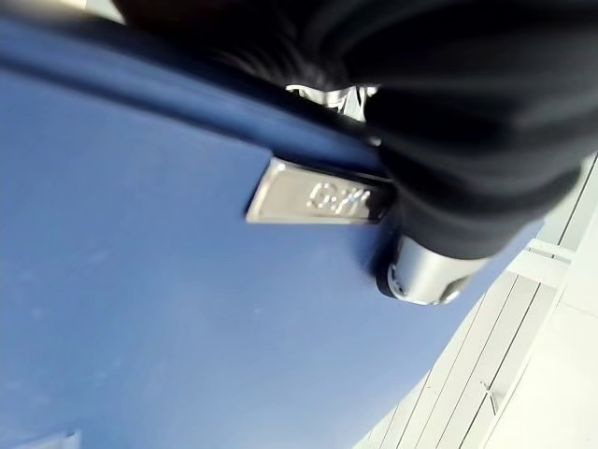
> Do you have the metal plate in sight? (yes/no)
Yes.
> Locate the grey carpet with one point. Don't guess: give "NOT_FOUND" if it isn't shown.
NOT_FOUND
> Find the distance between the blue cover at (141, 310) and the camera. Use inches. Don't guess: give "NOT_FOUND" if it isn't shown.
2.6 inches.
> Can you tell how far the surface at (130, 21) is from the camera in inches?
2.2 inches.
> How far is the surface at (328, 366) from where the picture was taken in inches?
4.6 inches.
